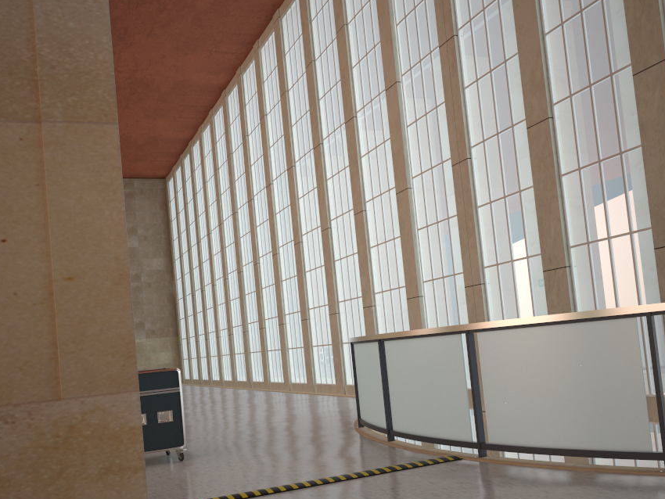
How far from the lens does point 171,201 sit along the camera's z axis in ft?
194

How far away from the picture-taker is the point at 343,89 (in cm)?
2663

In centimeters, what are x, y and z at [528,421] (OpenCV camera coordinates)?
(237, 208, 825)

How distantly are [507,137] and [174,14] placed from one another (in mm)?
20168

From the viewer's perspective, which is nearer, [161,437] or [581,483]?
[581,483]

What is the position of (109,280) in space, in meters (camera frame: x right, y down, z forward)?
(-1.69, 0.23, 5.23)

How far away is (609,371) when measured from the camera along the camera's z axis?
7.53 m

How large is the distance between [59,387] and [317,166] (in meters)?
24.7

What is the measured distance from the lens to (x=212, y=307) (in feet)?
156

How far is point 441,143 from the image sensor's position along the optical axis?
68.3ft

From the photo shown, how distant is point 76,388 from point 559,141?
45.2ft

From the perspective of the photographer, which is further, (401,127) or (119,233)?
(401,127)

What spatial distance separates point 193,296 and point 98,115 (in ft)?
157

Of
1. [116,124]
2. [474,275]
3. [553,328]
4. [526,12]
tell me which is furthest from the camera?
[474,275]

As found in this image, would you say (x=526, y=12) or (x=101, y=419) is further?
(x=526, y=12)

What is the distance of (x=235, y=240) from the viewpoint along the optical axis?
135ft

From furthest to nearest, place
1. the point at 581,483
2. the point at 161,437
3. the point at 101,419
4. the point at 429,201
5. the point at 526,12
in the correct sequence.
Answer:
the point at 429,201 → the point at 526,12 → the point at 161,437 → the point at 581,483 → the point at 101,419

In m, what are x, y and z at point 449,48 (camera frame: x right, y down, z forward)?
(3.31, -5.65, 20.10)

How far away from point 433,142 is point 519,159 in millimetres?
4124

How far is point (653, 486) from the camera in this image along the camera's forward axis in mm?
6562

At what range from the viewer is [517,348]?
27.6 feet

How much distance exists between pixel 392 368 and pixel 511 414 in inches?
107

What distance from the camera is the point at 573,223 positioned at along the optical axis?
15875 millimetres
